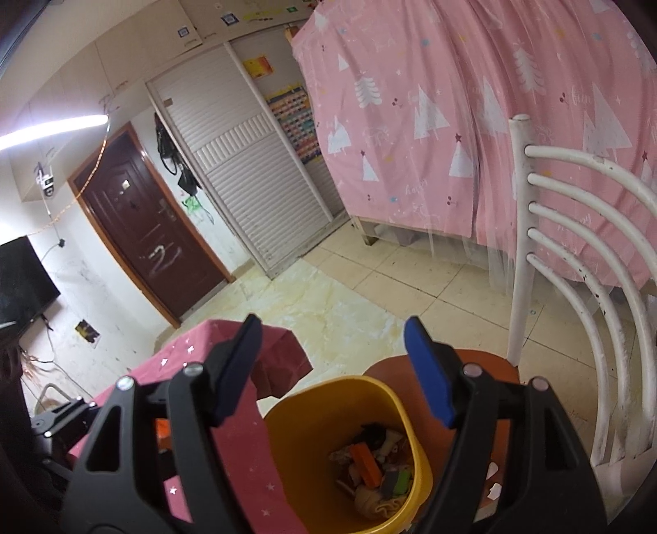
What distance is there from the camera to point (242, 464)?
0.186 metres

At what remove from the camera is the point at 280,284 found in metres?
1.996

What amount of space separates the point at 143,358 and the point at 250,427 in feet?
7.756

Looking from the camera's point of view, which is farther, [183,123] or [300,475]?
[183,123]

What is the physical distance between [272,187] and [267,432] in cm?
188.8

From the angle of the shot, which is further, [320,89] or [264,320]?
[264,320]

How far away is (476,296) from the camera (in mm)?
1015

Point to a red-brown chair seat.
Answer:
[485,362]

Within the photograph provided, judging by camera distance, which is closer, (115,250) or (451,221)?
(451,221)

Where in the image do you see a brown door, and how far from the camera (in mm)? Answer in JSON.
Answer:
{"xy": [144, 230], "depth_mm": 2003}

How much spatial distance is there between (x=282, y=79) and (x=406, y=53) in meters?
1.446

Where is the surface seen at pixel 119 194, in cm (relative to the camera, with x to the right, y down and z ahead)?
(-211.5, -64.5, 178.2)

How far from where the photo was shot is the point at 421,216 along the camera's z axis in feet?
3.824

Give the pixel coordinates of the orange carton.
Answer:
(162, 429)

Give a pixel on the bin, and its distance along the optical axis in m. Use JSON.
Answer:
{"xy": [329, 411], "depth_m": 0.333}

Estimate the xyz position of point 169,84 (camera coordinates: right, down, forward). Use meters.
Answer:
(-1.256, -1.346, 1.288)

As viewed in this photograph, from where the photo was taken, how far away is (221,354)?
8.1cm

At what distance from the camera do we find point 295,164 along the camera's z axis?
1973mm

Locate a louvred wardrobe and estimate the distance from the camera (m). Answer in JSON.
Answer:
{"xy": [255, 177], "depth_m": 1.842}

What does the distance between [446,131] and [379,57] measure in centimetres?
46.9

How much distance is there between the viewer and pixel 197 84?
4.627ft

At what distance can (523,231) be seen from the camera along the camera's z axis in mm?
255
